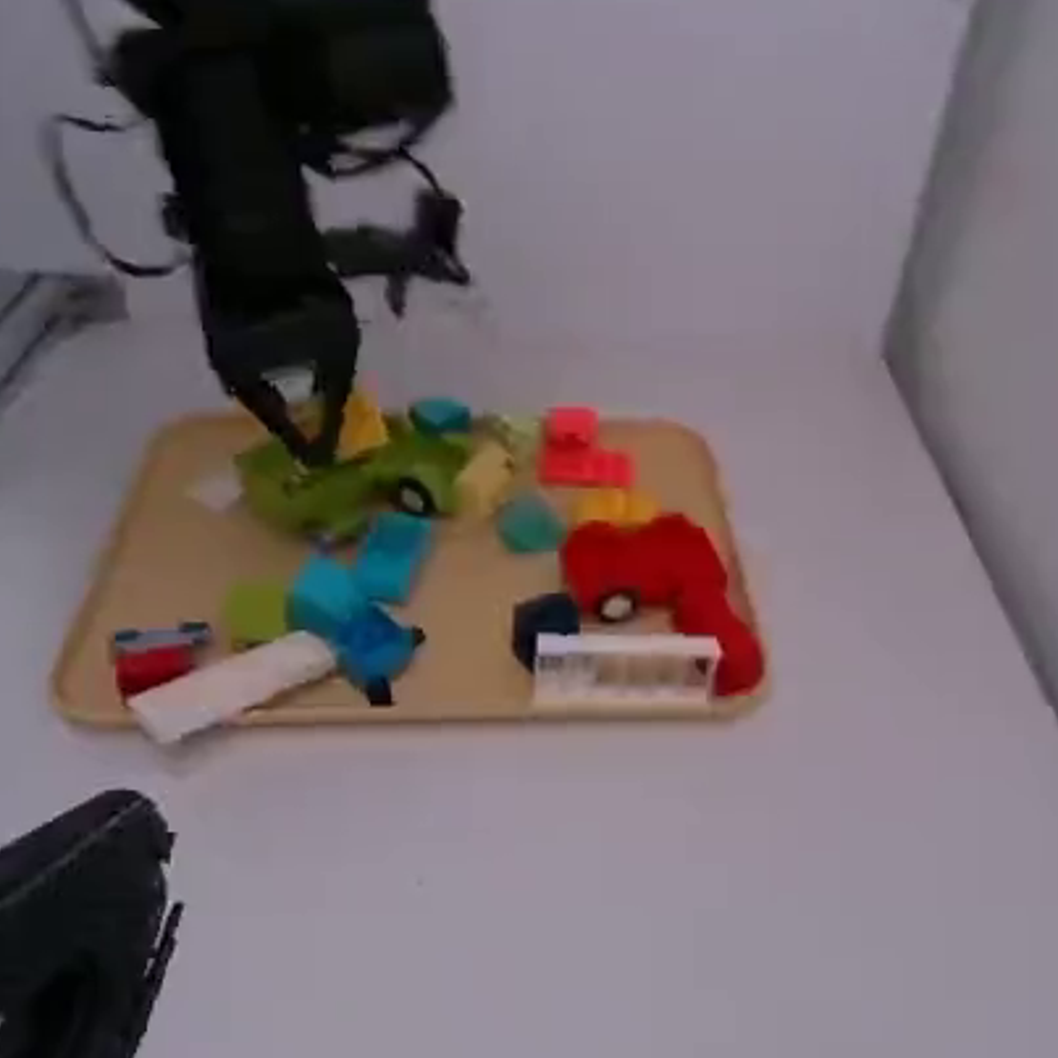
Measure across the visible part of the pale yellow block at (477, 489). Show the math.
True size: about 5.1 cm
Edges: (460, 515), (504, 450)
Apparent size = sqrt((504 - 460)^2 + (515 - 450)^2) = 78 px
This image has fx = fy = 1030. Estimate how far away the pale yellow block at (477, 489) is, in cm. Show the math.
Distance from the camera = focal length * true size / apparent size = 1030 * 5.1 / 78 = 67.3 cm
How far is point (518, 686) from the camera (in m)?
0.56
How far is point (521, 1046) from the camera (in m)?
0.42
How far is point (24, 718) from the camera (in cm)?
51.3
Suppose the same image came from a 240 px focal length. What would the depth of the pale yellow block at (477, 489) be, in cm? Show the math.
Distance from the camera = focal length * true size / apparent size = 240 * 5.1 / 78 = 15.7 cm
